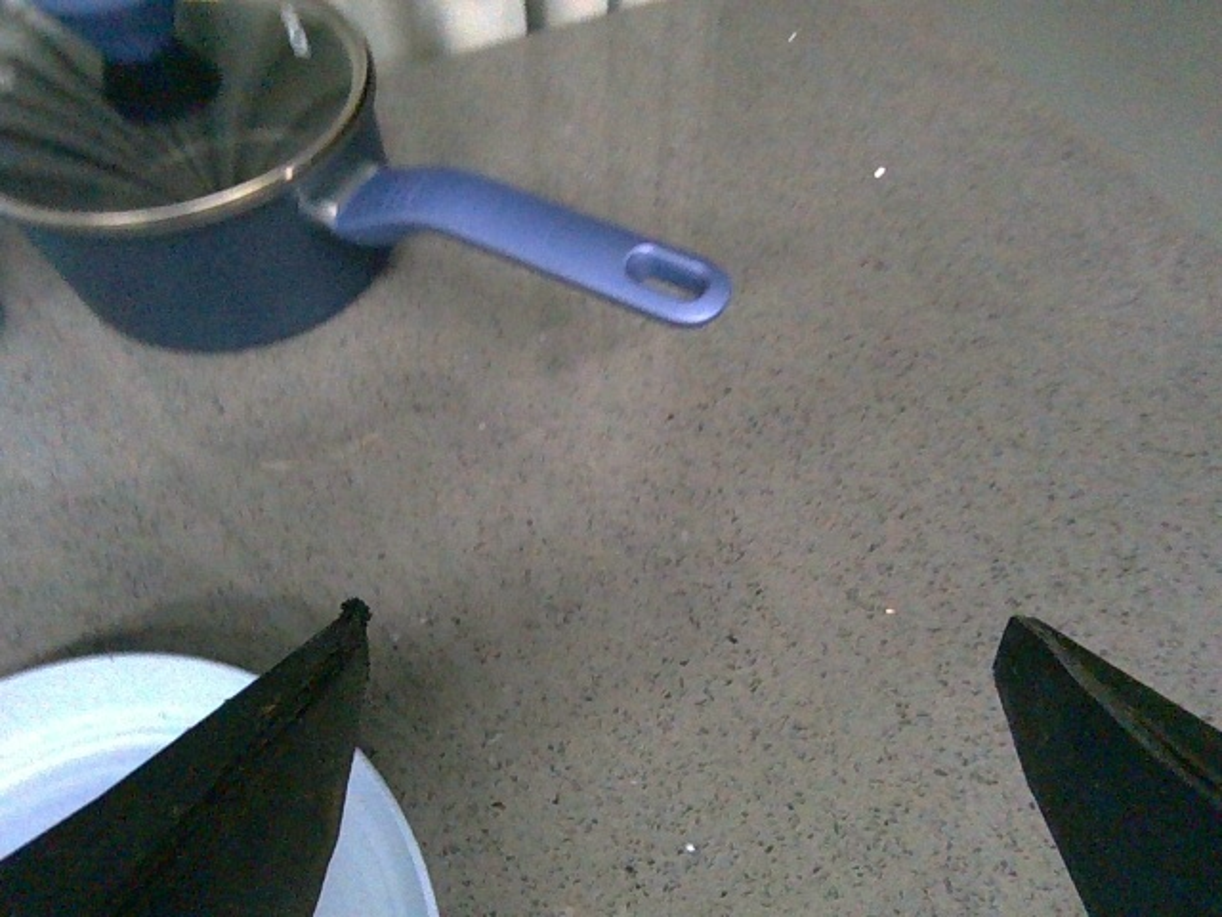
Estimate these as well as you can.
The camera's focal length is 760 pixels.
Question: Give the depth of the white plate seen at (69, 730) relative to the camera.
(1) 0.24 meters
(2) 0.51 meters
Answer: 1

